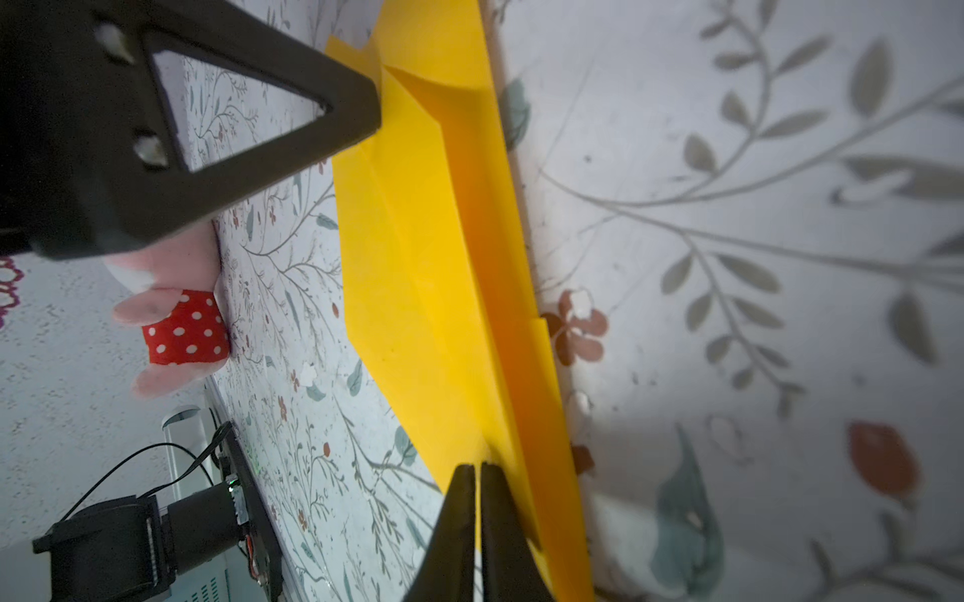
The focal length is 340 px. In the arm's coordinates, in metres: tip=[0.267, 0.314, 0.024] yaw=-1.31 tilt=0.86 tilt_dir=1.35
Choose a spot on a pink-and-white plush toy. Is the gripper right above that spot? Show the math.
Pink-and-white plush toy: at (168, 272)
Going straight down, the gripper lands at: (495, 472)
Gap right in the picture: about -0.366 m
Gap up in the picture: about 0.044 m
Picture right, in the arm's axes = (cos(yaw), sin(yaw)) = (cos(-1.31), sin(-1.31)) = (0.258, -0.966)
Picture up, in the arm's axes = (-sin(yaw), cos(yaw)) = (0.966, 0.258)
Move = gap right * picture right + gap up * picture up = -0.366 * (0.258, -0.966) + 0.044 * (0.966, 0.258) = (-0.052, 0.365) m
Goal = tip + move = (0.267, 0.314) + (-0.052, 0.365) = (0.215, 0.679) m
Length of the move = sqrt((-0.052)^2 + 0.365^2) = 0.369 m
Lined up (within 0.02 m)? 0.369 >= 0.02, so no
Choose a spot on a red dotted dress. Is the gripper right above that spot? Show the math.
Red dotted dress: at (189, 337)
Going straight down, the gripper lands at: (495, 472)
Gap right in the picture: about -0.365 m
Gap up in the picture: about -0.015 m, after correcting for the viewing angle (in raw pixels, the point is above the landing spot)
Picture right, in the arm's axes = (cos(yaw), sin(yaw)) = (cos(-1.31), sin(-1.31)) = (0.258, -0.966)
Picture up, in the arm's axes = (-sin(yaw), cos(yaw)) = (0.966, 0.258)
Move = gap right * picture right + gap up * picture up = -0.365 * (0.258, -0.966) + (-0.015) * (0.966, 0.258) = (-0.109, 0.349) m
Goal = tip + move = (0.267, 0.314) + (-0.109, 0.349) = (0.158, 0.663) m
Length of the move = sqrt((-0.109)^2 + 0.349^2) = 0.366 m
Lined up (within 0.02 m)? 0.366 >= 0.02, so no
